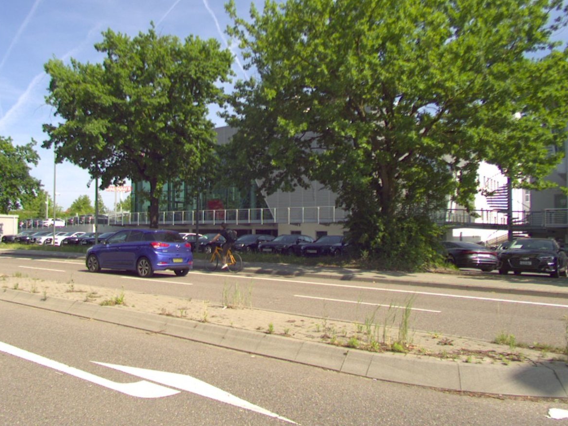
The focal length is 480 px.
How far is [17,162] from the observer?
129ft

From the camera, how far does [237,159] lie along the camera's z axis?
18465 millimetres

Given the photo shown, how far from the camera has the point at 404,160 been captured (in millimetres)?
19496

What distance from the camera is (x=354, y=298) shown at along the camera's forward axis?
423 inches

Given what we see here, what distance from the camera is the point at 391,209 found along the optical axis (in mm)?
19436

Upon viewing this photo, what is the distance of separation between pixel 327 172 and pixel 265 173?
2.88 metres

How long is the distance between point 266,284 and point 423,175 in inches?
341

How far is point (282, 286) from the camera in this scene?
1289 centimetres

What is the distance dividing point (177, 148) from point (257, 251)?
20.8ft

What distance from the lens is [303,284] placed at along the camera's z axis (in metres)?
14.2

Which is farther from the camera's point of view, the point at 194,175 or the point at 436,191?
the point at 194,175

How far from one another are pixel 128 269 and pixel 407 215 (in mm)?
11697

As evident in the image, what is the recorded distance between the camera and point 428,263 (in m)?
19.6

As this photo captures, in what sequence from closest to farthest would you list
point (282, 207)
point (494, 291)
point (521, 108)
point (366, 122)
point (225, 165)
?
point (494, 291) < point (521, 108) < point (366, 122) < point (225, 165) < point (282, 207)

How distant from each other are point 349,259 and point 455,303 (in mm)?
9339

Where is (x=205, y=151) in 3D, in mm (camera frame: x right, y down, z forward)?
(-4190, -3184, 25400)

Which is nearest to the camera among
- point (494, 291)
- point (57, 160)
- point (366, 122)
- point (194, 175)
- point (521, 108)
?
point (494, 291)

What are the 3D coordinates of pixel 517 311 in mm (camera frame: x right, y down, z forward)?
(4182, 1754, 9617)

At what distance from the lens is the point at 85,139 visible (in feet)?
70.7

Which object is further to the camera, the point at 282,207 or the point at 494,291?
the point at 282,207

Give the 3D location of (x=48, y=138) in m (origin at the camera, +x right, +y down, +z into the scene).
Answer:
(-11.77, -3.65, 22.80)

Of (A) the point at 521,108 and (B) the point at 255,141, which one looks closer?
(A) the point at 521,108

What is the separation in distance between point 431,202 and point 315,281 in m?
7.06
